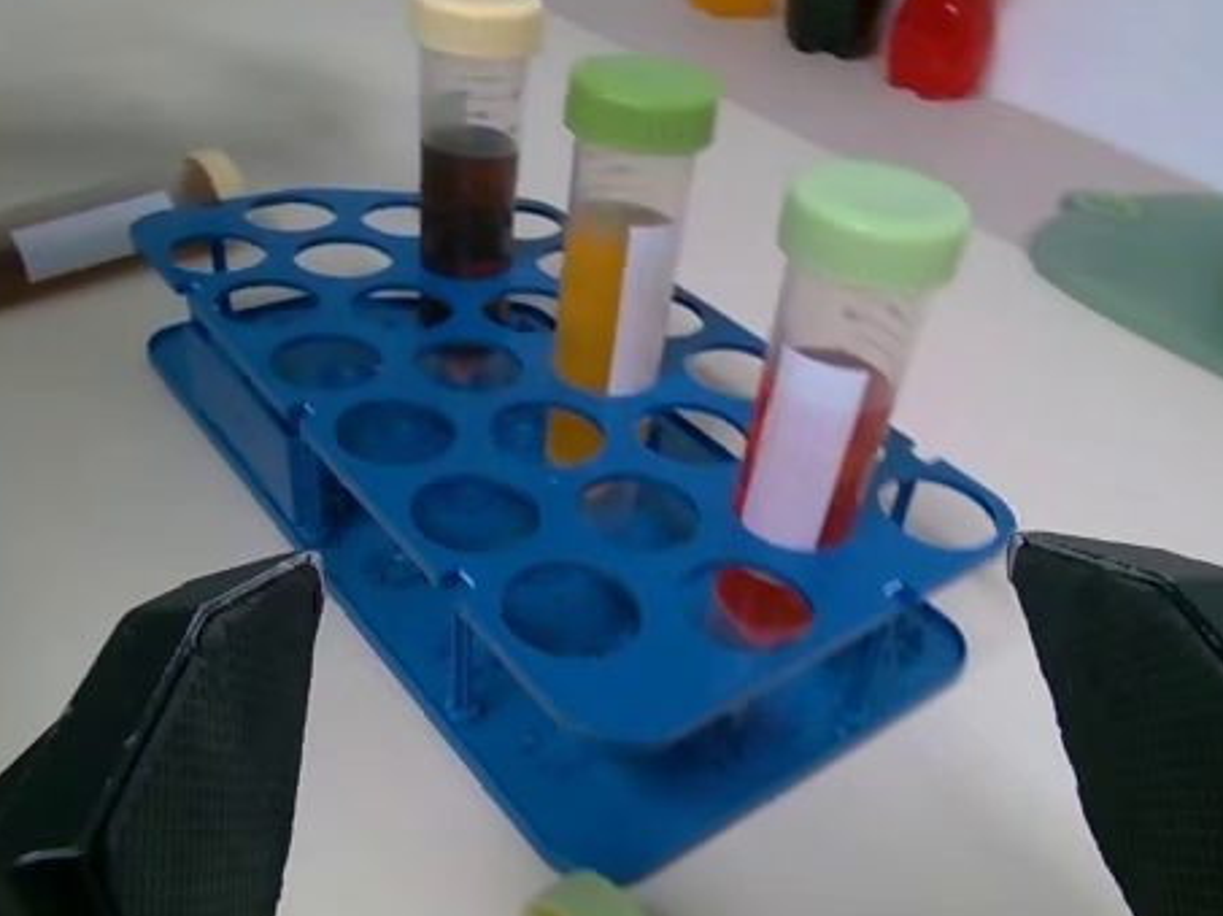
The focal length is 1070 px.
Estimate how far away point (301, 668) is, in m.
0.096
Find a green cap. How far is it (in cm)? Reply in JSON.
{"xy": [630, 98], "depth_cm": 22.8}
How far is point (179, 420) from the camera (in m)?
0.324
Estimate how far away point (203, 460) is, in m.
0.310
